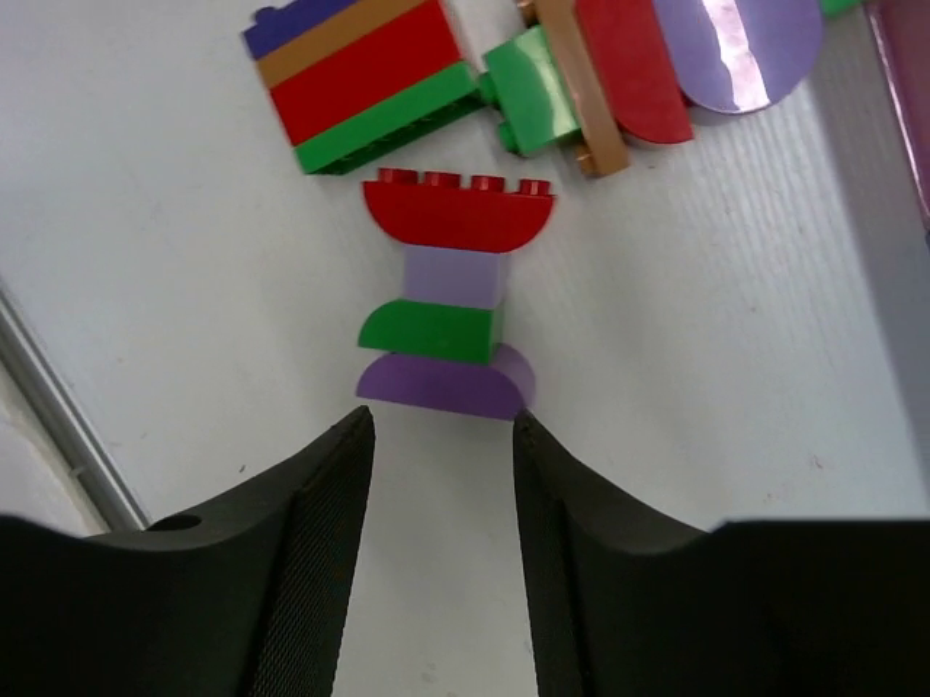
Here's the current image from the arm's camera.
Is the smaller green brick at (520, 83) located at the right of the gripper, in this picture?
yes
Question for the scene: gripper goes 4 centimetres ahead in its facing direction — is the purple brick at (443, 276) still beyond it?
yes
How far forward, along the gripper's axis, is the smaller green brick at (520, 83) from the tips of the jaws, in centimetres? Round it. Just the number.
9
